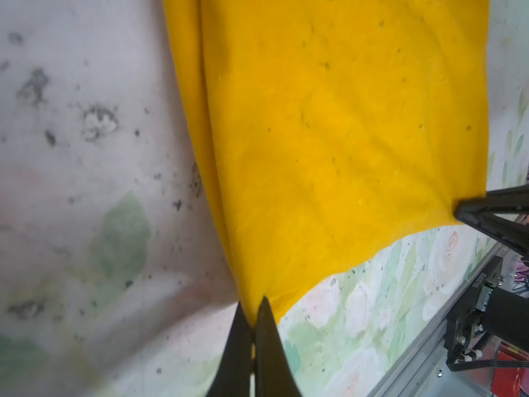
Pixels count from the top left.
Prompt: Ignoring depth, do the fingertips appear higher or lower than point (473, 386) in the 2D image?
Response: higher

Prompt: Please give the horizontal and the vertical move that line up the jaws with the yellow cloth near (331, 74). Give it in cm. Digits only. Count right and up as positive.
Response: +3.4, +8.0

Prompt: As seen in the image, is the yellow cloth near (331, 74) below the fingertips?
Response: no

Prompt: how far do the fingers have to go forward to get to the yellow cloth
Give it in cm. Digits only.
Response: 4.6

